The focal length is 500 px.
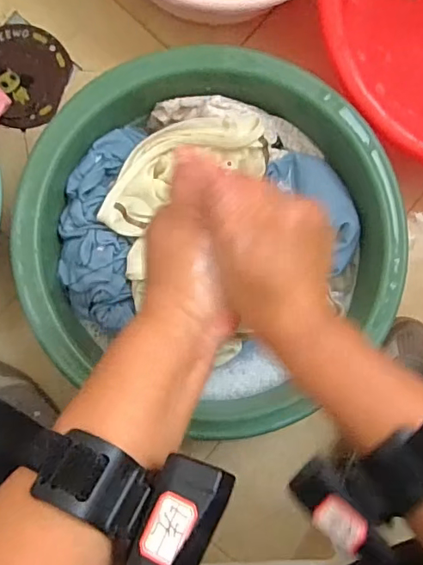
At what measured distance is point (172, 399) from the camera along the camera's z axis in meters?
0.278

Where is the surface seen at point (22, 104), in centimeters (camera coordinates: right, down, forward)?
(-22.3, -21.2, 62.9)

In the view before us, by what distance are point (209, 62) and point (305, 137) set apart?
0.133 metres

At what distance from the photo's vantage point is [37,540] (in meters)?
0.225

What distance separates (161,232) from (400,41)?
1.763 feet

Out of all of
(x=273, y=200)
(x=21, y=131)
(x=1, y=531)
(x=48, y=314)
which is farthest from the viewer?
(x=21, y=131)

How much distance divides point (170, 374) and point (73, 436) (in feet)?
0.191

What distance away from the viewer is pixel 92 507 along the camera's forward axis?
23.2cm

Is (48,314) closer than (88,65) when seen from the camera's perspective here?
Yes

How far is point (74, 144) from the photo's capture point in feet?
1.642

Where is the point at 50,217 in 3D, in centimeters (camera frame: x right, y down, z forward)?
(-15.5, -6.3, 50.5)

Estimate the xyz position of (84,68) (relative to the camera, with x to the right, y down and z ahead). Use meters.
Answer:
(-0.153, -0.262, 0.640)

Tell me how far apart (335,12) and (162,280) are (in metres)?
0.387

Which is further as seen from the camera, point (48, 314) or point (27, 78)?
point (27, 78)

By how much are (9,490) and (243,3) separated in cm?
51.3

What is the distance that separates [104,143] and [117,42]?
0.626ft

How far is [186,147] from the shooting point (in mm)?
511

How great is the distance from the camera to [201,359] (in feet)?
0.968

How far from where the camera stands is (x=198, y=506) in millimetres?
230

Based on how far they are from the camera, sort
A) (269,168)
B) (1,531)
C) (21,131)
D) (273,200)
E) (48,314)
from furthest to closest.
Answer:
(21,131) → (269,168) → (48,314) → (273,200) → (1,531)

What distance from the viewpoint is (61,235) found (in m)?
0.524

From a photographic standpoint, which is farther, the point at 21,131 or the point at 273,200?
the point at 21,131

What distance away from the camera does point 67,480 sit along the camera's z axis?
23.5cm
